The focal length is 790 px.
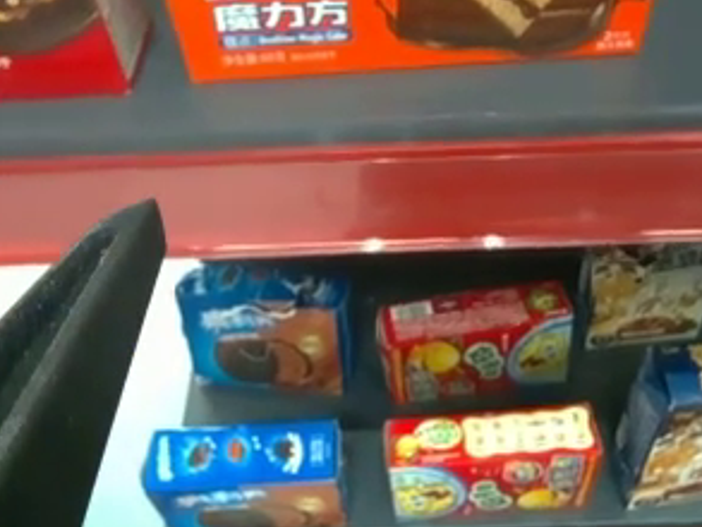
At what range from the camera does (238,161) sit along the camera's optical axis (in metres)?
0.27

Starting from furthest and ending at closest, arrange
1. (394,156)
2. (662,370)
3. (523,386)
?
(523,386)
(662,370)
(394,156)

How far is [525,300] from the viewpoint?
1.890 ft

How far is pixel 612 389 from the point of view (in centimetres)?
61.9

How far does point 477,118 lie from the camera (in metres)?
0.27

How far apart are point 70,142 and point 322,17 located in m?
0.10

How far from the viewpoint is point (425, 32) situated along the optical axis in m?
0.27

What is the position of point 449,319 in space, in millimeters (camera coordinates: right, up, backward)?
(73, -42, -575)

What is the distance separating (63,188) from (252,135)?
68 millimetres

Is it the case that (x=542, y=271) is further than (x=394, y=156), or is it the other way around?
(x=542, y=271)

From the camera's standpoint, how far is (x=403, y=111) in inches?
10.58

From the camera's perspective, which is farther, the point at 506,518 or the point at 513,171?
the point at 506,518

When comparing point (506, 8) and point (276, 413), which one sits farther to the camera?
point (276, 413)

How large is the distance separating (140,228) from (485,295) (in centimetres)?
48.4

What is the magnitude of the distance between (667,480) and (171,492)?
0.33m

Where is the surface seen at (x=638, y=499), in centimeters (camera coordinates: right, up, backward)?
(20.5, -16.8, -54.0)

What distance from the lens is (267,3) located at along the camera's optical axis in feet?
0.88

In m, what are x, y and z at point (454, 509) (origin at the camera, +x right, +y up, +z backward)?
(0.074, -0.174, -0.547)

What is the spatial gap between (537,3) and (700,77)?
65 mm

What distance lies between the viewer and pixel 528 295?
0.58 metres

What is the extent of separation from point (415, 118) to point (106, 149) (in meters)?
0.11

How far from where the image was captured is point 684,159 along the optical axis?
26.0cm

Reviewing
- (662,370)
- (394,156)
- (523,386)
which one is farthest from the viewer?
(523,386)
